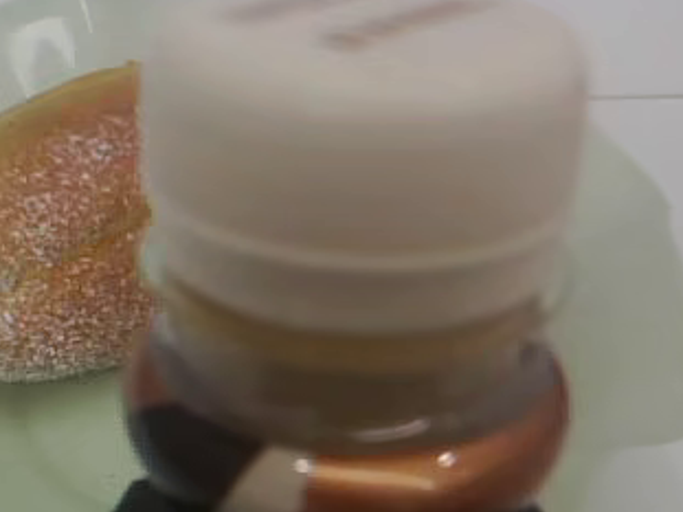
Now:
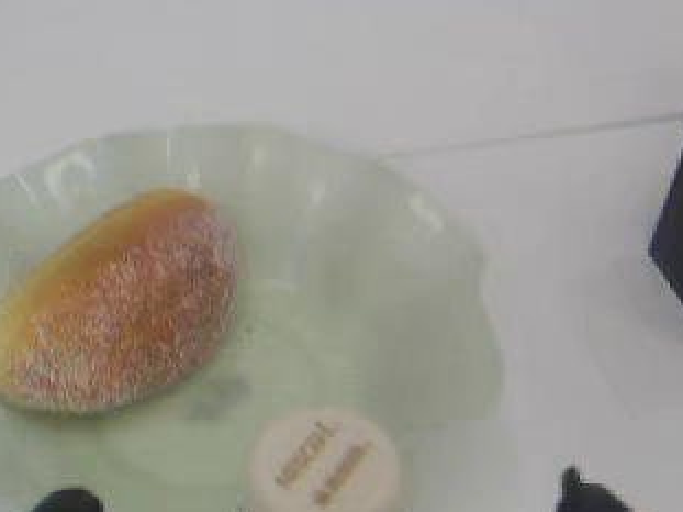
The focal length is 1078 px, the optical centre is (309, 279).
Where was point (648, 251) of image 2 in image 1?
out of view
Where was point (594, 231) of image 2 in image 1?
out of view
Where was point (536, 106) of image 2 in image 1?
out of view
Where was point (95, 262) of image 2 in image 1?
[45, 130]
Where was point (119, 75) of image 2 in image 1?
out of view
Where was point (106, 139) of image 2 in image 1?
out of view
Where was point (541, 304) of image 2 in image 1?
out of view
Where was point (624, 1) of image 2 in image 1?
out of view
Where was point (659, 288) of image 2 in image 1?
out of view
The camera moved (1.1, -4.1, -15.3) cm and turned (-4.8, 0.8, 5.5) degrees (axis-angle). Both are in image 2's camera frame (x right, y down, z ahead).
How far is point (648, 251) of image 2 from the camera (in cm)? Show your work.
In image 1: out of view, so can't triangulate
Depth by eye ≈ 49.1 cm
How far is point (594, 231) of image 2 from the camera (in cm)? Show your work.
In image 1: out of view, so can't triangulate
Depth by eye ≈ 50.2 cm
